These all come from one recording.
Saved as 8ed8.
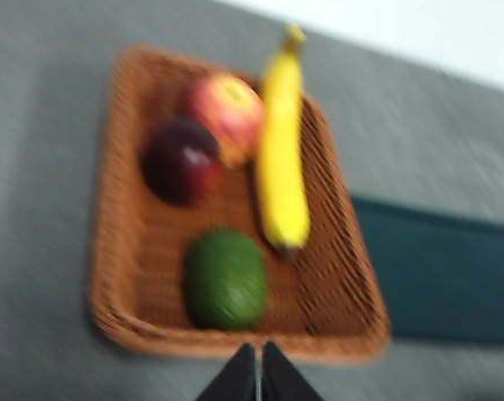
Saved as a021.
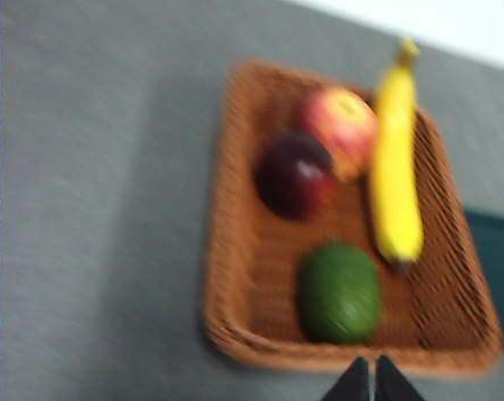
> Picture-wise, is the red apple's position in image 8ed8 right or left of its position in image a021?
left
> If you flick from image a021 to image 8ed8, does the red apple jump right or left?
left
